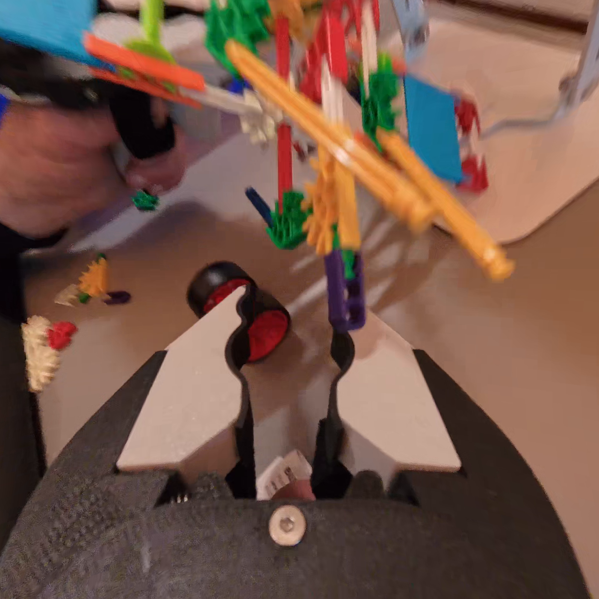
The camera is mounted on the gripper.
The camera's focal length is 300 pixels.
1. is the colourful rod-and-connector model @ x=284, y=143 further away than 0.2 m from cam
No
2. The spot at x=32, y=247 or the desk @ x=516, y=346: which one is farther away from the camera?
spot at x=32, y=247
3. How far off is the spot at x=589, y=292 from whoever took this picture (meters)? Number only.
0.164
4. how much farther is the spot at x=581, y=123 compared to the spot at x=288, y=202
Report lengths in meters. Number only.
0.078
5. Could you work out the distance between the spot at x=288, y=202 and the spot at x=581, y=123 (meters)? Number only.
0.216
6. Estimate the camera's range to the spot at x=308, y=450. Report lengths in meters. Number only.
0.163
